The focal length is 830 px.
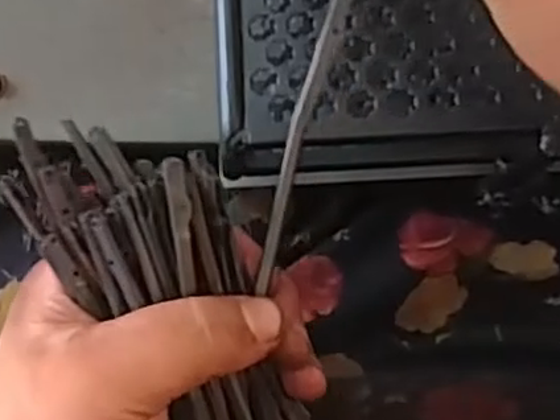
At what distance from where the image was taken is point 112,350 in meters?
0.21

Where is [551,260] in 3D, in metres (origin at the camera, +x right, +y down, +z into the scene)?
(0.110, 0.022, 0.371)

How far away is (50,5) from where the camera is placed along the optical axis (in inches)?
14.15

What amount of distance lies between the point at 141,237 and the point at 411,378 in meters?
0.15

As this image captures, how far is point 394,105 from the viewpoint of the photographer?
0.880ft

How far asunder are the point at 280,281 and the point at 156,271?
0.128 ft

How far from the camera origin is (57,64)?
1.171 ft

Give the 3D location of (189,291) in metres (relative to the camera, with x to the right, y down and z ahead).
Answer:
(-0.025, 0.022, 0.225)

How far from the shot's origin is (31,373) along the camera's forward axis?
0.21m

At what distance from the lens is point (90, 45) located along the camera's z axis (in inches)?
14.10

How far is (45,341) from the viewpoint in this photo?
21.5cm

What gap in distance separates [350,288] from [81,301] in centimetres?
15.9

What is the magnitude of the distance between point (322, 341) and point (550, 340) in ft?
0.30

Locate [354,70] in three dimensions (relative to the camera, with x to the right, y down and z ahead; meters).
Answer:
(0.022, -0.043, 0.268)

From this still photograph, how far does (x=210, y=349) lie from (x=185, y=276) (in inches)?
0.90

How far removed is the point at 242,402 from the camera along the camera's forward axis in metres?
0.24

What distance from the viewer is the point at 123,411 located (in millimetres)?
207
